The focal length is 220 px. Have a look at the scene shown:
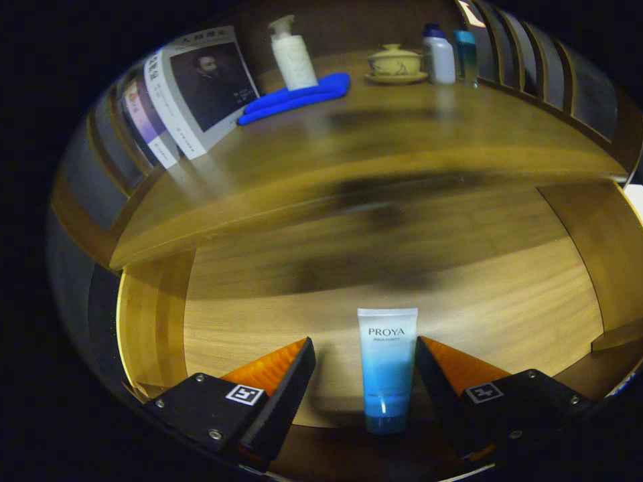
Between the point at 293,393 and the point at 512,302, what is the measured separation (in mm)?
187

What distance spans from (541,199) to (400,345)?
0.861 ft

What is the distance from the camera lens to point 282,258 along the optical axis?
0.231 metres

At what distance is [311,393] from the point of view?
14.3cm

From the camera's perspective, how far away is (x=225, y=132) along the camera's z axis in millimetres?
225

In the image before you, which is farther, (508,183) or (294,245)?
(294,245)

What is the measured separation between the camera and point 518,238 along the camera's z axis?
0.154 meters

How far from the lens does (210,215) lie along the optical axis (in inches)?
4.53

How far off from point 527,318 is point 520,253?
0.075 meters

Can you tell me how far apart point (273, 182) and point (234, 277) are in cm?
16.8

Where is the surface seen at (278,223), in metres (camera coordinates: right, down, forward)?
(-0.019, -0.009, 0.098)

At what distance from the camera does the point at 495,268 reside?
15.0cm

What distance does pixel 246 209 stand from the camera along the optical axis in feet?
0.346

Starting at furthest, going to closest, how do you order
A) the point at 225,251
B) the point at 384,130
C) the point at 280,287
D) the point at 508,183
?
the point at 225,251 → the point at 280,287 → the point at 384,130 → the point at 508,183

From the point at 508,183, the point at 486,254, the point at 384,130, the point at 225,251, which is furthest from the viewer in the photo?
the point at 225,251

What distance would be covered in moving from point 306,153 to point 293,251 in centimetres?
13.3

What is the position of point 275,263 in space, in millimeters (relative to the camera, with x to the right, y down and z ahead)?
(-50, 27, 231)

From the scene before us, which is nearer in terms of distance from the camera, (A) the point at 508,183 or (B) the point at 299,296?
(A) the point at 508,183

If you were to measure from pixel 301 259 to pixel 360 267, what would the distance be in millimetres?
62

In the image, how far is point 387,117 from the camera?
5.14 inches

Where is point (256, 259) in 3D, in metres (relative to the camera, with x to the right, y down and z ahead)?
(-0.074, 0.023, 0.243)

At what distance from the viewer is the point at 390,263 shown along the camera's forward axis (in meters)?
0.189
